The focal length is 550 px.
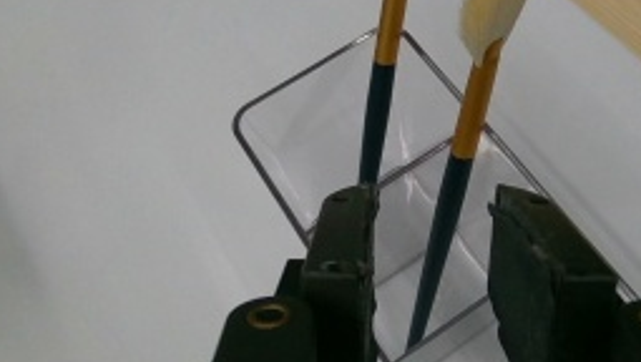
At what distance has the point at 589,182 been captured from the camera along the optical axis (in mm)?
242

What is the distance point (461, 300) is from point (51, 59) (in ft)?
0.866

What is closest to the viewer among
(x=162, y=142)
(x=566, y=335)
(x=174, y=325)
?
(x=566, y=335)

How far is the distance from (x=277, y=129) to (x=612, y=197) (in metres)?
0.160

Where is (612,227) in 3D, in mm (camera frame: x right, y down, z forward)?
(131, 21, 231)

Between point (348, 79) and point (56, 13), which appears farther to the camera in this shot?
point (56, 13)

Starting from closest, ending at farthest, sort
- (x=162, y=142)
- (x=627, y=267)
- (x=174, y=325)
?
(x=627, y=267) < (x=174, y=325) < (x=162, y=142)

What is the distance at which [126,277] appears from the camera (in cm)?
26.6

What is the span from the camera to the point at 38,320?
266 mm

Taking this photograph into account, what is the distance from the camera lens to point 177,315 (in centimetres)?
25.3

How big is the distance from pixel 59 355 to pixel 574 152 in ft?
0.837

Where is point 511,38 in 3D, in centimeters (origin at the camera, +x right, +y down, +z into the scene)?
(10.1, -7.5, 28.0)

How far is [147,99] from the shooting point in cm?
30.6

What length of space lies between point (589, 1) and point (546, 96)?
0.090 metres

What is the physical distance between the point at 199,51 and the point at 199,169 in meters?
0.073

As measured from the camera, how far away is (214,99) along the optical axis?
298mm

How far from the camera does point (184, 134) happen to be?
29.2 centimetres

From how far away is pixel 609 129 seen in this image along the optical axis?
0.822ft

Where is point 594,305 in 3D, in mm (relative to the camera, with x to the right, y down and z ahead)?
(37, 17, 69)

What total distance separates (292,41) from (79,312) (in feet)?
0.566

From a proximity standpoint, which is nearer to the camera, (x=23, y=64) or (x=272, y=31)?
(x=272, y=31)

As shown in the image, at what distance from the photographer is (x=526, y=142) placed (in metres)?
0.256

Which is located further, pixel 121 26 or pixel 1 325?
pixel 121 26
